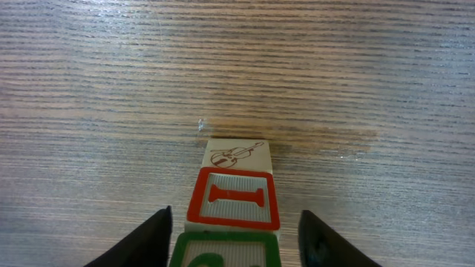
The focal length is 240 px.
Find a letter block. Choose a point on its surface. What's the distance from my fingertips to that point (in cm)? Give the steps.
Where the fingertips would meet: pixel (234, 221), depth ≈ 9.5 cm
Letter block: pixel (210, 249), depth ≈ 6.7 cm
Forward = object depth - fingertip depth = 6.7 - 9.5 = -2.8 cm
Right of the fingertips ≈ -0.7 cm
Down from the fingertips ≈ -0.2 cm
Distance = sqrt(forward^2 + right^2 + down^2) = sqrt((-2.8)^2 + (-0.7)^2 + (-0.2)^2) = 2.9 cm
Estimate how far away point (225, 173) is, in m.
0.096
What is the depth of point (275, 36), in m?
0.104
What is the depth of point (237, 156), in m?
0.109
